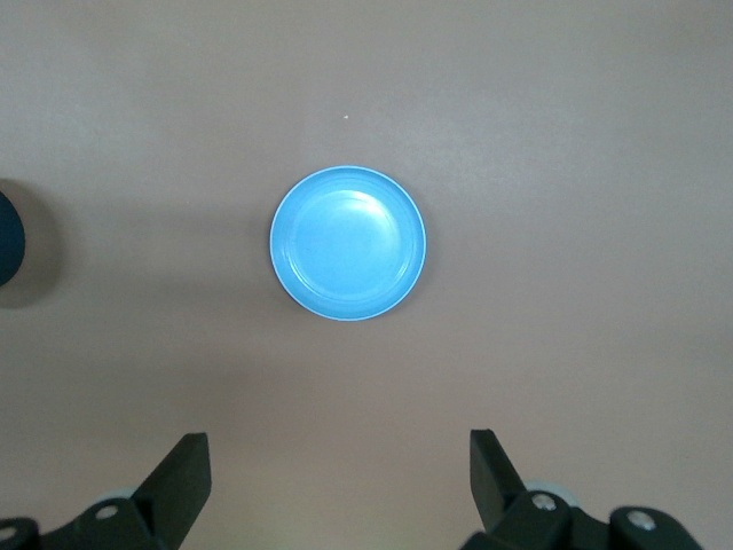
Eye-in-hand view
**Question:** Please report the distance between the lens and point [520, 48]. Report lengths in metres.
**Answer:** Around 0.532 meters.

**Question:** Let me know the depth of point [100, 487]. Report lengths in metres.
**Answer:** Looks like 0.664 meters.

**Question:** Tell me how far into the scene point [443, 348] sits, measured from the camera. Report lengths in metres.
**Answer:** It's about 0.612 meters away.

